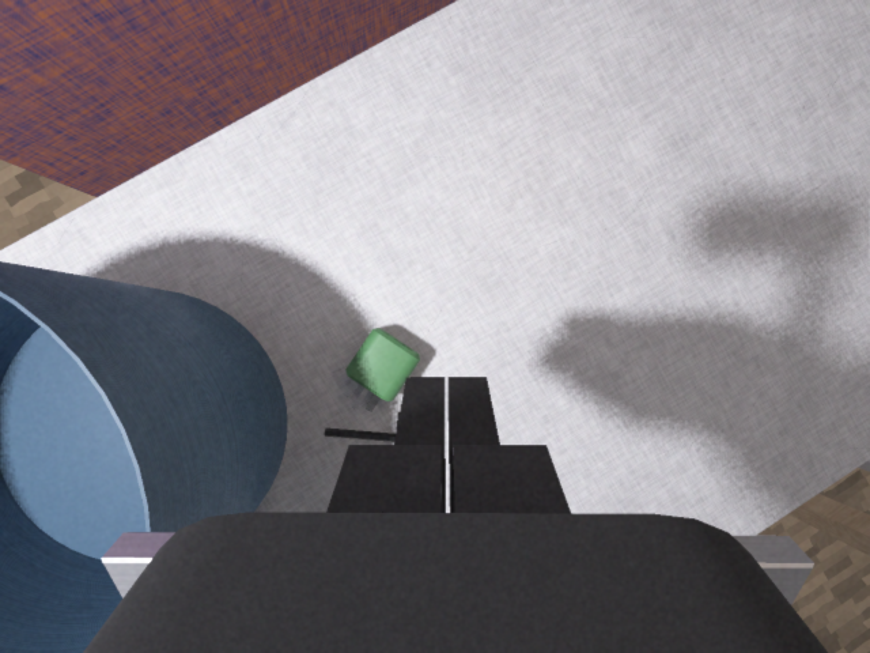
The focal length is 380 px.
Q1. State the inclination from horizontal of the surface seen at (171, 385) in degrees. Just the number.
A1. 89

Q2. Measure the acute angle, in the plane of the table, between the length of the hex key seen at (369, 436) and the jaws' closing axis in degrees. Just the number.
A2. 7

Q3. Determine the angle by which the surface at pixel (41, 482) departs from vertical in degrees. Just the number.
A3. 90

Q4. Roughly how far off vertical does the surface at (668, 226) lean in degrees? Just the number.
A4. 90

